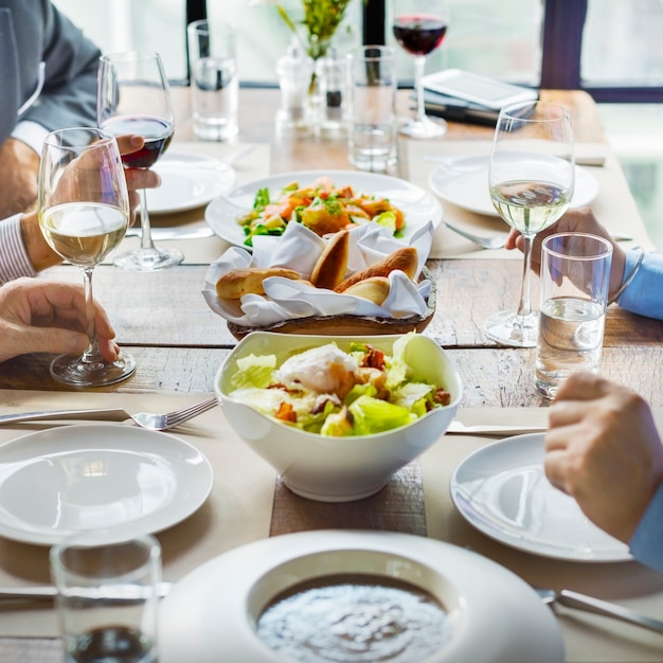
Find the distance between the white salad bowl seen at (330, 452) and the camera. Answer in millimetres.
1154 millimetres
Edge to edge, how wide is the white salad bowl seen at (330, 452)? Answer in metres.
0.17 metres
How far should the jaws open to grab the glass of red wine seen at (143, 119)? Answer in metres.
0.07 metres
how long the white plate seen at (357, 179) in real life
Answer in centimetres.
25 centimetres
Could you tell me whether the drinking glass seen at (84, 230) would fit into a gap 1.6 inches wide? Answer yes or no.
no
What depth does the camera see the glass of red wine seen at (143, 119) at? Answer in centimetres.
166 centimetres
